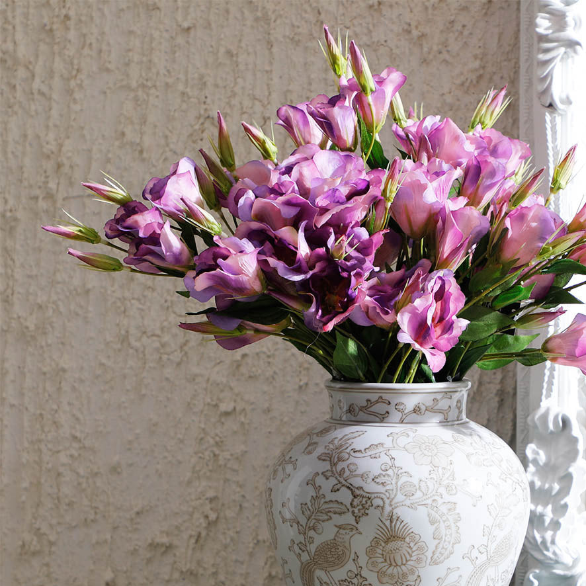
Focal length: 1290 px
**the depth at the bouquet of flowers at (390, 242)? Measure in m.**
Around 1.064 metres.

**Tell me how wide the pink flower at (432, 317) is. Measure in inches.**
Probably around 2.2 inches.

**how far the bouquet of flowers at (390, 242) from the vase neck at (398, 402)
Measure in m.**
The distance is about 0.136 metres.

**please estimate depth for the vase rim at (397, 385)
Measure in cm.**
Looks like 109.0 centimetres.

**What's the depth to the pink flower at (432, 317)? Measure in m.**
Close to 1.006 metres.

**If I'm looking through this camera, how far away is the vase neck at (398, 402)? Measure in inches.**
About 43.1 inches.

